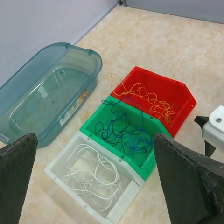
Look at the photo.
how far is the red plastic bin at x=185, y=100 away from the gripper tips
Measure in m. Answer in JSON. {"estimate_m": 0.424}
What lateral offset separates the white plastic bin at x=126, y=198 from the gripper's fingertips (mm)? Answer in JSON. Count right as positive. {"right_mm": 66}
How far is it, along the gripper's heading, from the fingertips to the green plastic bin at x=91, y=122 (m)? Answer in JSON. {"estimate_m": 0.211}
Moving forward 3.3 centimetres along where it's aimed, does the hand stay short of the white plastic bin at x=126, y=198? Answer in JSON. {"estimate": true}
